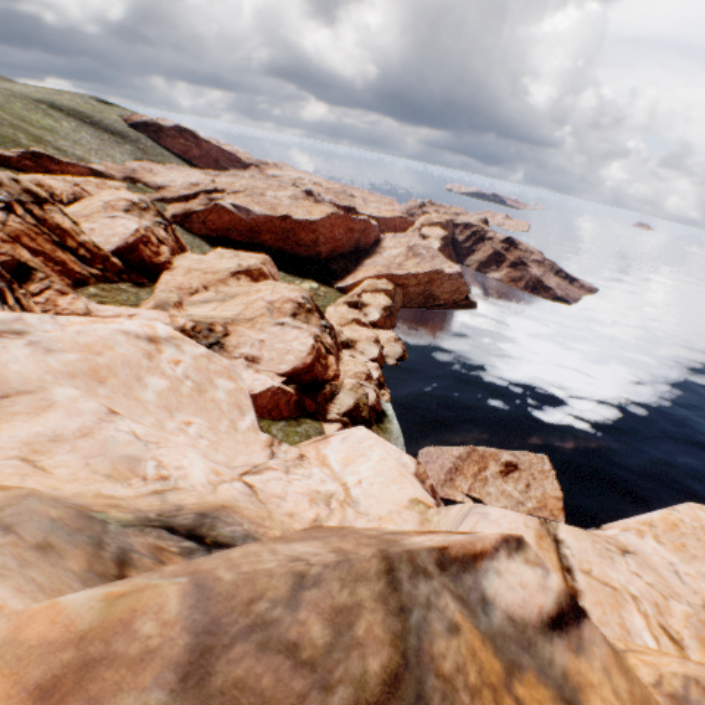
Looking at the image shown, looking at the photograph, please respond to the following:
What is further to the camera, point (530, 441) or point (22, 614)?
point (530, 441)

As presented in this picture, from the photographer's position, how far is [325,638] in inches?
136

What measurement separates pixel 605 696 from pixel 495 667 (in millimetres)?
1249

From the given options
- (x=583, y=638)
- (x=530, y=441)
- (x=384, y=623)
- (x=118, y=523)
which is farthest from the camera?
(x=530, y=441)

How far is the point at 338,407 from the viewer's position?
4500cm

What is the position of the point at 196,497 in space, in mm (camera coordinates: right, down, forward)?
(-3190, 3050, 9901)

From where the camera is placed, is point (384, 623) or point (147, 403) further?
point (147, 403)

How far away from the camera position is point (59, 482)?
8969 millimetres

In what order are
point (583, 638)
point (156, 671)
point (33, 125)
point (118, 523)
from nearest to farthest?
point (156, 671)
point (583, 638)
point (118, 523)
point (33, 125)

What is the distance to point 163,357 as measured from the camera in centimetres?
1543

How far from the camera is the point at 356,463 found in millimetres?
14322

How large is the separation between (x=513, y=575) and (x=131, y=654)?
3.45m

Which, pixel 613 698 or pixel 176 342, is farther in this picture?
pixel 176 342

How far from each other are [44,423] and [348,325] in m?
54.0

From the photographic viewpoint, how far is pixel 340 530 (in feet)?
17.2

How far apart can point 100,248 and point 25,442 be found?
1854 inches

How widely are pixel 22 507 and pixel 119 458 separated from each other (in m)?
4.95

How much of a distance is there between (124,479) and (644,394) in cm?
7410

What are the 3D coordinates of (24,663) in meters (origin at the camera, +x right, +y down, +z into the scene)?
(-2.24, 2.15, 3.31)

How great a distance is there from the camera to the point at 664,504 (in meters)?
43.2

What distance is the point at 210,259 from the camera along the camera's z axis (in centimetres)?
6404

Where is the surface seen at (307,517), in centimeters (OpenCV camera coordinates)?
(-99, 389, 1081)

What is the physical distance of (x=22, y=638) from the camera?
349cm
